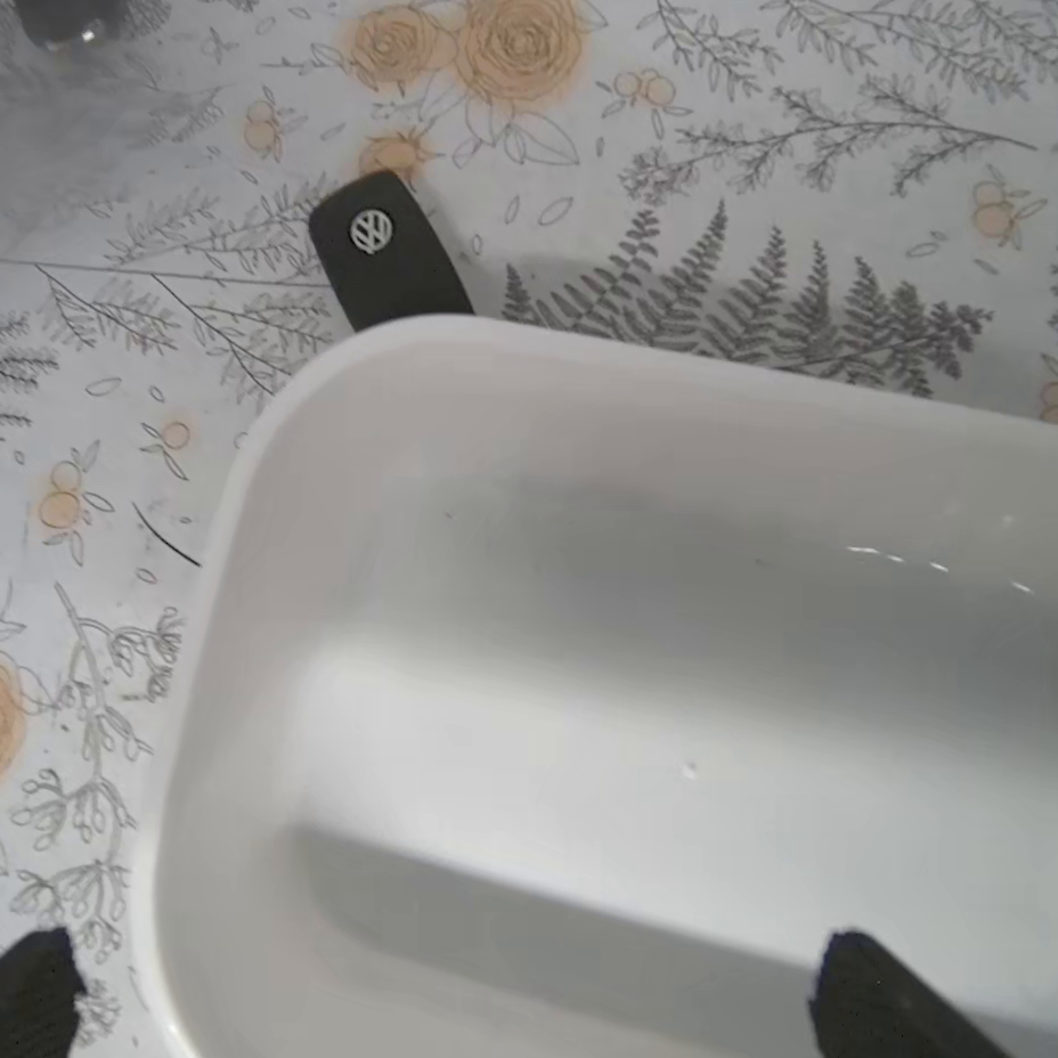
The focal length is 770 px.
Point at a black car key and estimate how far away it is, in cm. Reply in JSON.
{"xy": [390, 269], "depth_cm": 22.5}
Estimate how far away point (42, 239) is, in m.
0.26
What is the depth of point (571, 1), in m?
0.25
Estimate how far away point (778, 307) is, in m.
0.23
